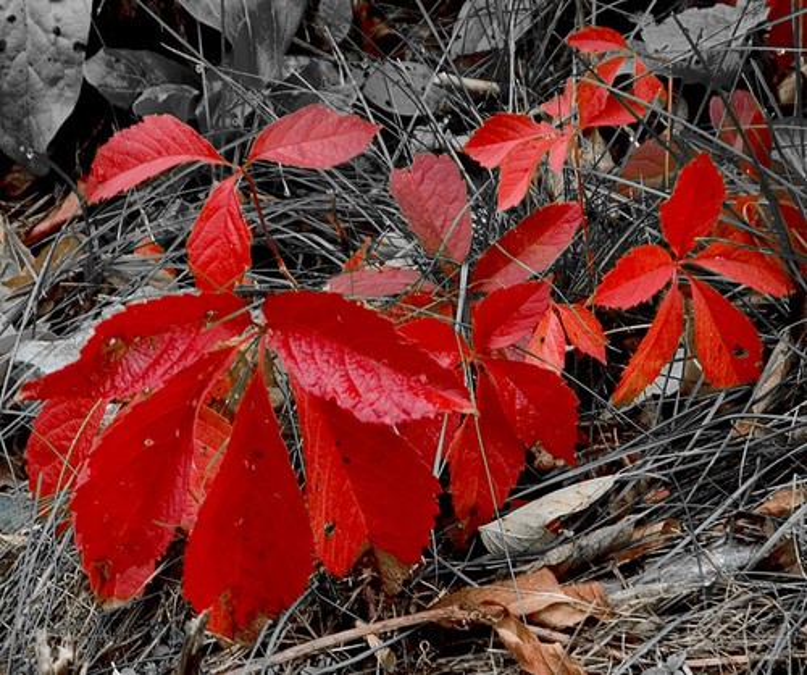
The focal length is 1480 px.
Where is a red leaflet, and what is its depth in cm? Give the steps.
Position in the image: (249, 530)
Opposite edges: (239, 640), (262, 378)
Apparent size = √((262 - 239)² + (640 - 378)²) = 263 px
Physical size ≈ 9.0 cm
Distance = focal length × physical size / apparent size = 1480 × 9.0 / 263 = 50.6 cm
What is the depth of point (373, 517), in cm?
53.5
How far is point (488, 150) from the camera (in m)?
0.67
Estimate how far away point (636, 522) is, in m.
0.65
